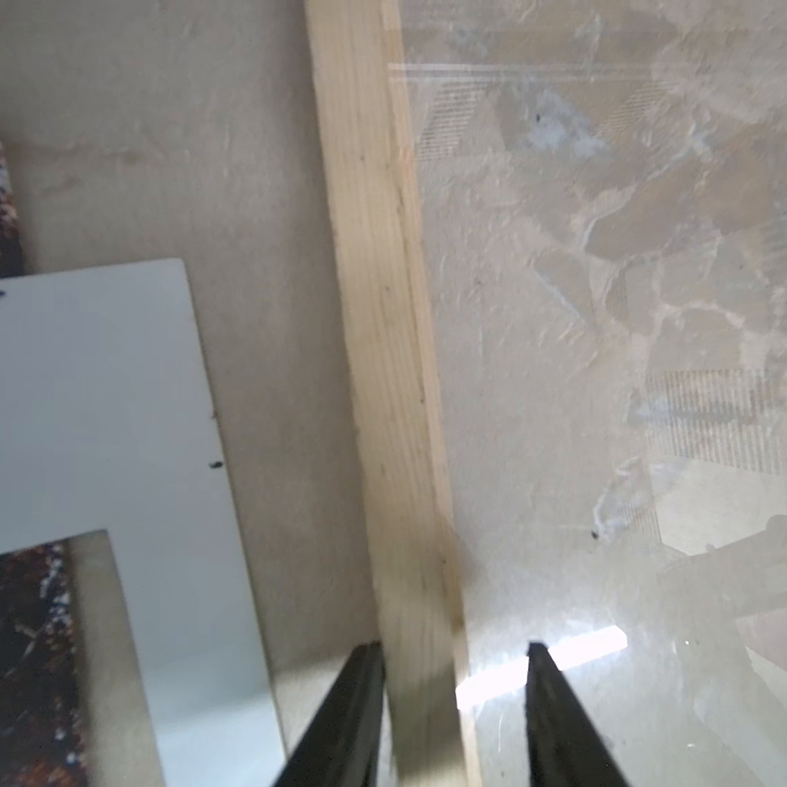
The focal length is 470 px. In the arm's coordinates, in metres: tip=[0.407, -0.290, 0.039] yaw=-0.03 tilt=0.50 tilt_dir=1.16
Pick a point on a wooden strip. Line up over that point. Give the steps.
Wooden strip: pixel (363, 126)
Going straight down, the gripper lands at: (450, 669)
Offset right in the image ≈ -0.016 m
Offset up in the image ≈ 0.104 m
Image right, in the arm's axes = (cos(yaw), sin(yaw)) = (cos(-0.03), sin(-0.03)) = (1.000, -0.030)
Image up, in the arm's axes = (-sin(yaw), cos(yaw)) = (0.030, 1.000)
Move = offset right × image right + offset up × image up = -0.016 × (1.000, -0.030) + 0.104 × (0.030, 1.000) = (-0.013, 0.104) m
Goal = tip + move = (0.407, -0.290) + (-0.013, 0.104) = (0.394, -0.186) m
Distance to move = √((-0.013)² + 0.104²) = 0.105 m
Lined up already (within 0.02 m)? 0.105 ≥ 0.02, so no
